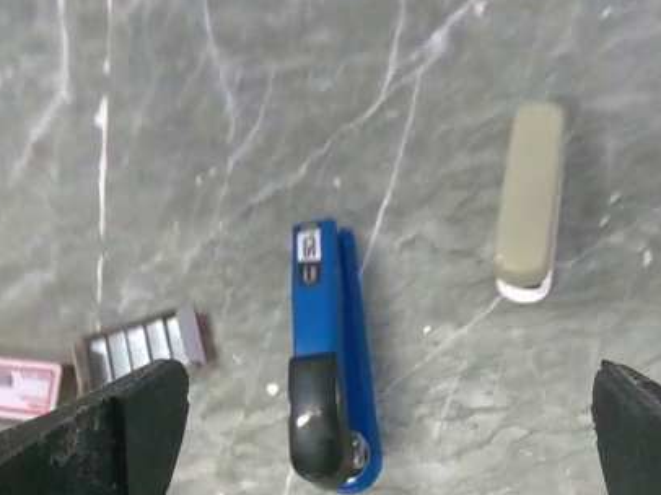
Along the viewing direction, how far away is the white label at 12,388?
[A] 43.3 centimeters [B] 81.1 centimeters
[A]
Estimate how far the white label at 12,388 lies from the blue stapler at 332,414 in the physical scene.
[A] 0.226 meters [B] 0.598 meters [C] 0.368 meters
[A]
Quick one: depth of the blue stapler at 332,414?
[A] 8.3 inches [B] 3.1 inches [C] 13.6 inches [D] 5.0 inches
[C]
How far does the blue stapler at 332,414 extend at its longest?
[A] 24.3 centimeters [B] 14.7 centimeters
[B]
